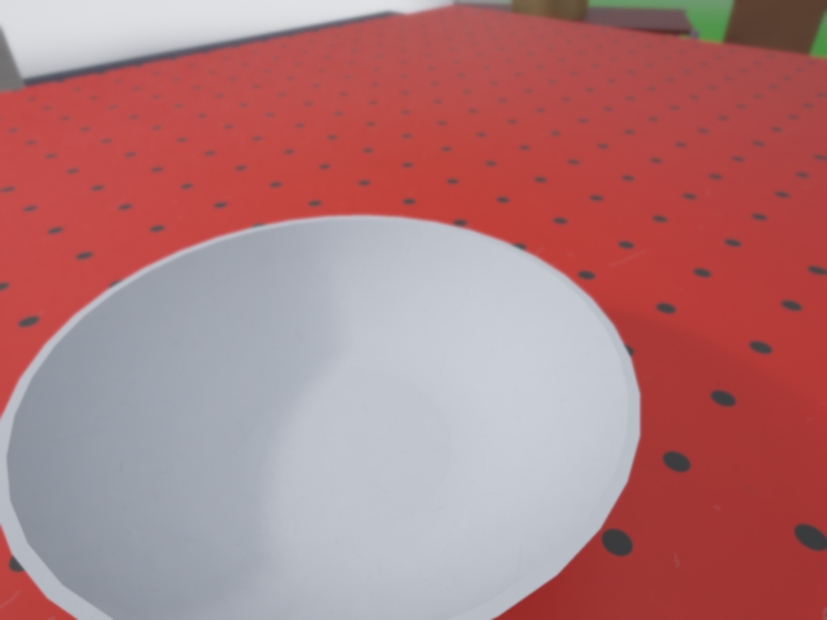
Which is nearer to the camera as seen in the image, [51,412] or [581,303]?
[51,412]

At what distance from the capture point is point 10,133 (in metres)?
0.453

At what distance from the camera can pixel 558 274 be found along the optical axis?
0.663ft

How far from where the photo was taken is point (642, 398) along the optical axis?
0.214 meters

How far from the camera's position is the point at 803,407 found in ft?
0.689

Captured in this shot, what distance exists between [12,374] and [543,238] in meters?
0.250

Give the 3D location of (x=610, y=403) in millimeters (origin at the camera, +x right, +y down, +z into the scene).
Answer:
(54, 26, 161)

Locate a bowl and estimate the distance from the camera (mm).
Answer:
(319, 430), 198 mm

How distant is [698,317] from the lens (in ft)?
0.833

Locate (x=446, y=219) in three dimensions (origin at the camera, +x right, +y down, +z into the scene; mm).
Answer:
(19, -51, 330)

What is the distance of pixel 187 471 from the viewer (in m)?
0.182

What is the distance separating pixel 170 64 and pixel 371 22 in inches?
12.00

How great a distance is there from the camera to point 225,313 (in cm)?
22.3

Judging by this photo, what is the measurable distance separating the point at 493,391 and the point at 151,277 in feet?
0.420

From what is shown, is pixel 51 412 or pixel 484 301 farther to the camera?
pixel 484 301

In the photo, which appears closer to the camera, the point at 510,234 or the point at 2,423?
the point at 2,423

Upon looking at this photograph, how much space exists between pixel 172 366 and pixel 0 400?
0.236 feet

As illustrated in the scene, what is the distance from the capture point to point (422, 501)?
0.175 meters
